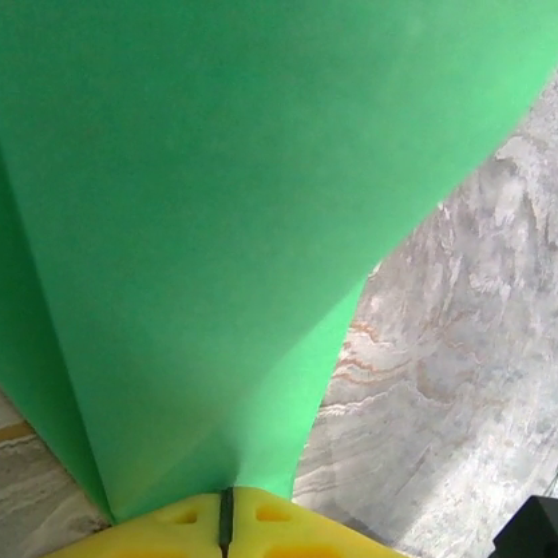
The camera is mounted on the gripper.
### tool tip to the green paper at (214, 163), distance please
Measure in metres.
About 0.061 m.

